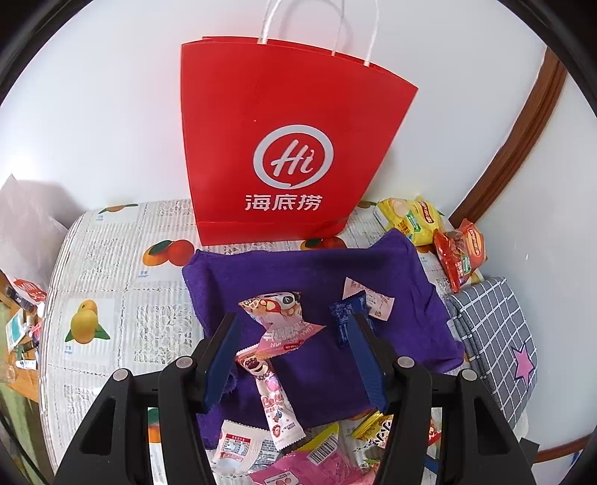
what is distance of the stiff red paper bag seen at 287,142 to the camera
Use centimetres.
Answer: Depth: 20.3 cm.
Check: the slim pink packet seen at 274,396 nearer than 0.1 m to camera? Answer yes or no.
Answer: No
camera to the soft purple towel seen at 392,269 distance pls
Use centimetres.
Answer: Depth: 35.1 cm.
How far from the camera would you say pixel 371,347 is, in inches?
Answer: 3.3 in from the camera.
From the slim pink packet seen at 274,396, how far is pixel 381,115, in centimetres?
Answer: roughly 29.7 cm
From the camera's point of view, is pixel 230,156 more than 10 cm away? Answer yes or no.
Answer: Yes
